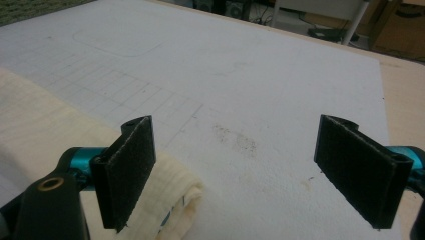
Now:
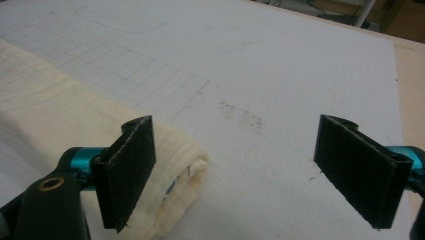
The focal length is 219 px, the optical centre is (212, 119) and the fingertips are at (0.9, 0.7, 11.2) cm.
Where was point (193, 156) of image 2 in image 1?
[188, 185]
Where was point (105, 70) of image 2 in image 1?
[101, 95]
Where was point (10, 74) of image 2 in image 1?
[7, 102]
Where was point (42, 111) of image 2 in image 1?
[39, 141]
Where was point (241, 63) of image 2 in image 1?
[234, 85]
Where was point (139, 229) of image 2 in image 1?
out of view
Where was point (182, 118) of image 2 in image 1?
[177, 143]
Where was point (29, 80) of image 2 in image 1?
[26, 108]
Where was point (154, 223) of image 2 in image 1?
out of view
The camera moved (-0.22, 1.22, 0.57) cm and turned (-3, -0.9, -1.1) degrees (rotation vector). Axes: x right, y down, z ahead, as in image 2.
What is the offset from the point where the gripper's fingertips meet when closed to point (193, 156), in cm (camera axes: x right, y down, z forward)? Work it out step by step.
Same point in image 1: (188, 185)
Lens distortion: small
With the camera's turn undone = (188, 185) rotated by (3, 0.9, 1.1) degrees = (191, 172)
Parallax in y = 172 − 156 = 16 px
Pixels from centre = 172 − 119 = 53 px
Depth = (focal length × move down − pixels from centre × move ahead) / parallax = (219 × 1.22 − 53 × 0.57) / 16 = (267.18 − 30.21) / 16 = 236.97 / 16 = 14.8 cm
Right of the camera = (x − centre x) × depth / focal length = (193 − 212) × 14.8 / 219 = -1.3 cm
Down from the camera = (y − centre y) × depth / focal length = (156 − 119) × 14.8 / 219 = 2.5 cm
Offset = (right, down, depth) − fingertips = (-1.3, 2.5, 14.8) − (0.9, 0.7, 11.2) = (-2.2, 1.8, 3.6) cm
Would closing now pinch that exact spot? no
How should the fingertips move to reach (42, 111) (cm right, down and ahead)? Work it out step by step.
Same point in image 1: (39, 141)
Lens distortion: small
With the camera's turn undone = (39, 141) rotated by (3, 0.9, 1.1) degrees = (45, 126)
Parallax in y = 126 − 111 = 15 px
Pixels from centre = 126 − 119 = 7 px
Depth = (focal length × move down − pixels from centre × move ahead) / parallax = (219 × 1.22 − 7 × 0.57) / 15 = (267.18 − 3.99) / 15 = 263.19 / 15 = 17.5 cm
Right of the camera = (x − centre x) × depth / focal length = (42 − 212) × 17.5 / 219 = -13.6 cm
Down from the camera = (y − centre y) × depth / focal length = (111 − 119) × 17.5 / 219 = -0.6 cm
Offset = (right, down, depth) − fingertips = (-13.6, -0.6, 17.5) − (0.9, 0.7, 11.2) = (-14.5, -1.3, 6.3) cm
Would closing now pinch that exact spot? no
